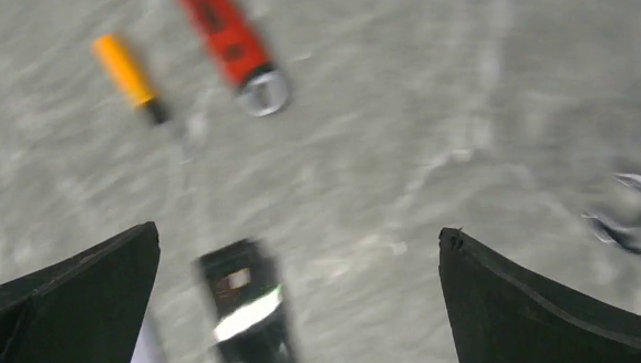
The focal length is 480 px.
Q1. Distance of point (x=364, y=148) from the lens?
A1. ~329 mm

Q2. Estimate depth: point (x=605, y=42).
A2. ~279 mm

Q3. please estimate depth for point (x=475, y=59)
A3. ~304 mm

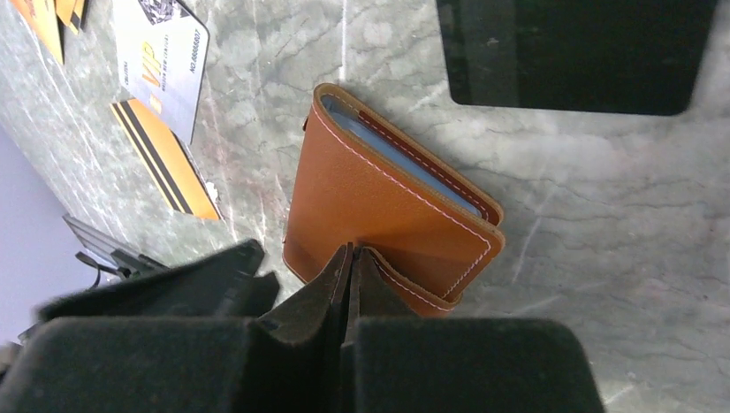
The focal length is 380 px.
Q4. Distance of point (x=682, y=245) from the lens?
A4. ~94 mm

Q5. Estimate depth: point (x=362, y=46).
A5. ~117 mm

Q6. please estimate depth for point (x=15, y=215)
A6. ~581 mm

